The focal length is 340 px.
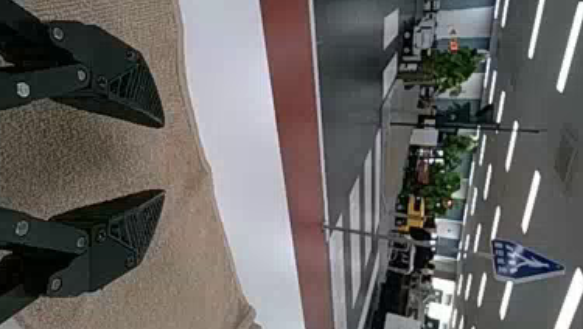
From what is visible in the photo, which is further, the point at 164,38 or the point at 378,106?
the point at 378,106

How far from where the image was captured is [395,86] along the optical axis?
762.8 centimetres

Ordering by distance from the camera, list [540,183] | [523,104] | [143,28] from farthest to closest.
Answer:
[523,104] > [540,183] > [143,28]

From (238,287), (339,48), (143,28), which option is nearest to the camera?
(143,28)

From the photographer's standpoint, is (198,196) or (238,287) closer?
(198,196)

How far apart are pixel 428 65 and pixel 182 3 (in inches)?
365.89

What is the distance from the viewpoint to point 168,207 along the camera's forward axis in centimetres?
30.0

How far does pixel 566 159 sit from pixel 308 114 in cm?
405.8

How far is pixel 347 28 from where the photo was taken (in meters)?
3.88

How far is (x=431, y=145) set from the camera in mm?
11676

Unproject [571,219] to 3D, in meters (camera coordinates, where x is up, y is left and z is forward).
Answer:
(-0.712, -3.610, 4.452)

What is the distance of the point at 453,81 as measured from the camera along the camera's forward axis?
8.29 meters

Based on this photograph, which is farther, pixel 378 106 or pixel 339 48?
pixel 378 106

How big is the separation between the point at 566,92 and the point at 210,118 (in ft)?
20.84

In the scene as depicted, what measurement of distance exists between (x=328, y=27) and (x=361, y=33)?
1.37 meters

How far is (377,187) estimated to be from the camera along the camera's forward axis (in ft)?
21.64

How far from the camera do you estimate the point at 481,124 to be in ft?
19.85

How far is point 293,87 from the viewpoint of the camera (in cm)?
268.5

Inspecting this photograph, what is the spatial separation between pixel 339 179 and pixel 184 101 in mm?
3917

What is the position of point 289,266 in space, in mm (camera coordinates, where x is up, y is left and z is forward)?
(-169, 3, 564)

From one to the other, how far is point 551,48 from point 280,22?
19.328ft

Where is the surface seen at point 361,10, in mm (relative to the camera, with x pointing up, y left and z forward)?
(2037, -915, 4407)

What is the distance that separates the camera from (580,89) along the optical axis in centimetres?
457.3
